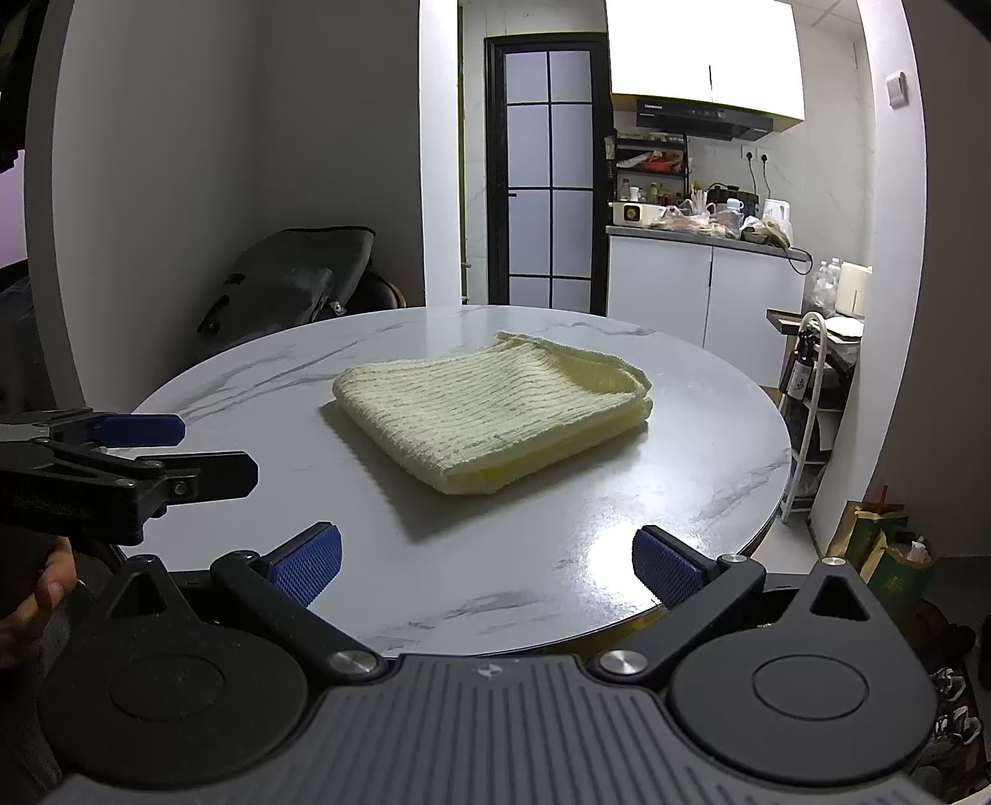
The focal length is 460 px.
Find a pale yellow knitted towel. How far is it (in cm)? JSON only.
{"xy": [459, 417], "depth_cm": 27.2}
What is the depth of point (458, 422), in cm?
26.3
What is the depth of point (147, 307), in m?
0.751
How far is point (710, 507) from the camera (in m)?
0.210
